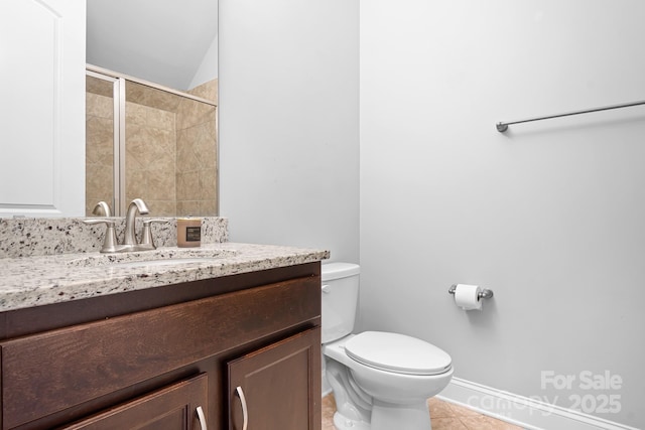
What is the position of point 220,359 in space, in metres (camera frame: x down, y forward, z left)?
(0.31, 0.78, 0.22)

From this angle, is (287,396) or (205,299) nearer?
(205,299)

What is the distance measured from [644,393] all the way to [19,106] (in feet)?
7.79

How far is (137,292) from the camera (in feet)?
2.14

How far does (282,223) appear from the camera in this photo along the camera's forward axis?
1.73 m

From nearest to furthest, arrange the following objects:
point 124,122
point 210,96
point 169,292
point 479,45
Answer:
point 169,292
point 124,122
point 210,96
point 479,45

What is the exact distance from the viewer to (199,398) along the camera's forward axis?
0.72 m

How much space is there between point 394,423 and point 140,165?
1.40m

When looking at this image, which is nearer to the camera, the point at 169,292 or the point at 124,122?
the point at 169,292

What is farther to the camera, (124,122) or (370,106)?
(370,106)

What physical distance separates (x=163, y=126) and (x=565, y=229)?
1.73 meters

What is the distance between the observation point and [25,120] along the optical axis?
3.11 feet

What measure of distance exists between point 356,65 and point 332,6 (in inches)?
14.4

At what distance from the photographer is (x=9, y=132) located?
919 mm

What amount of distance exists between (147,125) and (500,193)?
5.21 ft

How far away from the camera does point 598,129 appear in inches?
60.7

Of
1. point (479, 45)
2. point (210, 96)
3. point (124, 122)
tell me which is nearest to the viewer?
point (124, 122)

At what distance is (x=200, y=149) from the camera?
1385 millimetres

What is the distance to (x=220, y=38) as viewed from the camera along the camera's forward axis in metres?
1.48

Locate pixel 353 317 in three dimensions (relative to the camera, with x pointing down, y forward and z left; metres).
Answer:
(0.53, 1.85, -0.16)

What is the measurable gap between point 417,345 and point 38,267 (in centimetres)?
139

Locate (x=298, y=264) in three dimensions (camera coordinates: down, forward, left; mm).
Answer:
(140, 1013, 67)

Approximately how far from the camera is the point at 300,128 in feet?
6.00
